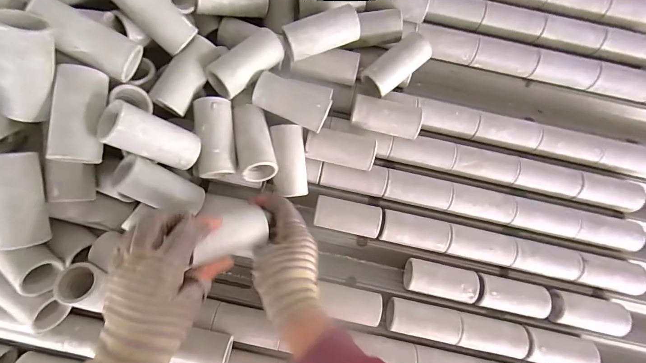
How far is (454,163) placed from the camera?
0.428 meters

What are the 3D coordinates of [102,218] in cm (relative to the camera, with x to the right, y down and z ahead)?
(-24.2, 4.0, 36.0)

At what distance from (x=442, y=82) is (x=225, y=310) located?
424mm

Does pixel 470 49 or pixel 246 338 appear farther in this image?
pixel 470 49

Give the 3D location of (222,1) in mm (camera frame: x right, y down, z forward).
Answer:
(-112, -202, 367)

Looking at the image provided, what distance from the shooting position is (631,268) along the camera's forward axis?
0.415 metres

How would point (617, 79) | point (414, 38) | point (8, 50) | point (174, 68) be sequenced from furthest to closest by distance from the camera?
point (617, 79), point (414, 38), point (174, 68), point (8, 50)

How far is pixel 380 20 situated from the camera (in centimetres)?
40.5

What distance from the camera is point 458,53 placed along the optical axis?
1.453 ft

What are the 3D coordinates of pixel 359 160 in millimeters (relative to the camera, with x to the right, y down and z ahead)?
(43, -25, 395)

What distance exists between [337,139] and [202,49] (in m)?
0.176

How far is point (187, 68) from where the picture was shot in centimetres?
34.4

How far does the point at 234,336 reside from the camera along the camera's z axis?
1.292 ft

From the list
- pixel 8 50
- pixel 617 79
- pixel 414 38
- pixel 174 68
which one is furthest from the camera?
pixel 617 79

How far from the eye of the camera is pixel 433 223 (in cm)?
42.1

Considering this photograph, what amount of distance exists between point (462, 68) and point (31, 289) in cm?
57.0

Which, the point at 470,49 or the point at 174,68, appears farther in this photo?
the point at 470,49

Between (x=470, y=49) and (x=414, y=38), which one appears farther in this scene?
(x=470, y=49)

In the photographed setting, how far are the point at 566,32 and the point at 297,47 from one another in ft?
1.210

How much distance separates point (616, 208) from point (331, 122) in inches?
14.84

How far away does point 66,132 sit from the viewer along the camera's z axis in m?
0.286

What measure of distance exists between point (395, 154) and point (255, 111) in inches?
7.27

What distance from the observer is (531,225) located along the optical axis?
0.422m
